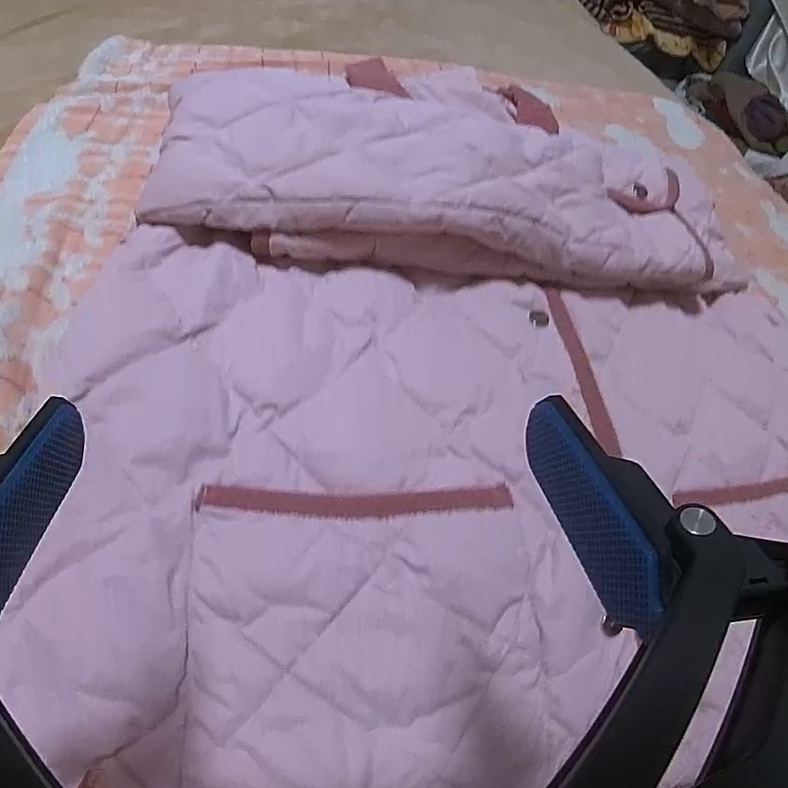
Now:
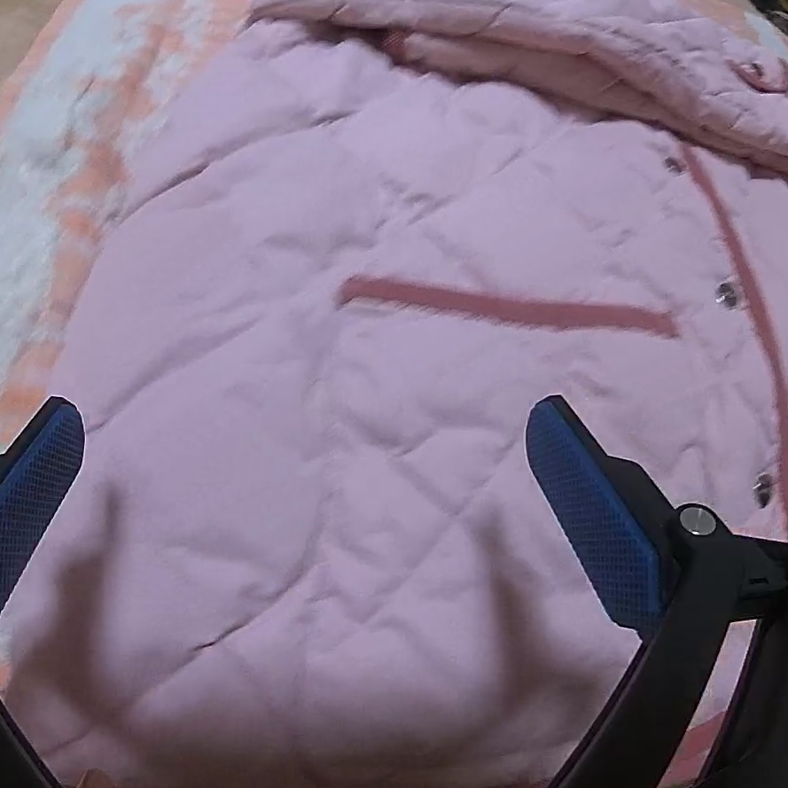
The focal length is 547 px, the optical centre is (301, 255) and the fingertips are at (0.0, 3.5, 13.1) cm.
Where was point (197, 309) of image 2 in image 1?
[83, 519]
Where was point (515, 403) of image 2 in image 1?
[334, 586]
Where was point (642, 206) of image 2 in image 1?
[490, 378]
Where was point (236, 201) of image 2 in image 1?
[112, 424]
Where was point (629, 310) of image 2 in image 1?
[459, 491]
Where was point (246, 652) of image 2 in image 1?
[135, 763]
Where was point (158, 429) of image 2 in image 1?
[57, 610]
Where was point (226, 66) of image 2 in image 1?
[112, 280]
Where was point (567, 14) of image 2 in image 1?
[423, 195]
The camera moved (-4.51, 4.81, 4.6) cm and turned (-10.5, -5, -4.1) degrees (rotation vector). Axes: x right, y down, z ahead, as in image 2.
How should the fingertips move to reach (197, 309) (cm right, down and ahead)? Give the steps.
Match in image 1: (83, 519)
Lens distortion: too large to triangulate
Depth by eye ≈ 17.2 cm
Right of the camera = (x - centre x) * depth / focal length = (197 - 301) * 17.2 / 547 = -3.3 cm
Down from the camera = (y - centre y) * depth / focal length = (309 - 255) * 17.2 / 547 = 1.7 cm
Offset = (right, down, depth) - fingertips = (-3.3, 1.7, 17.2) - (0.0, 3.5, 13.1) = (-3.3, -1.8, 4.1) cm
Between the fingers? no
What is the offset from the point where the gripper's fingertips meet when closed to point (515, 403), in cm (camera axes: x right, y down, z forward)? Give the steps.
Match in image 1: (334, 586)
Lens distortion: too large to triangulate
Depth by eye ≈ 16.2 cm
Right of the camera ≈ 6.9 cm
Down from the camera ≈ 4.8 cm
Offset = (right, down, depth) - fingertips = (6.9, 4.8, 16.2) - (0.0, 3.5, 13.1) = (6.9, 1.3, 3.1) cm
Between the fingers? no
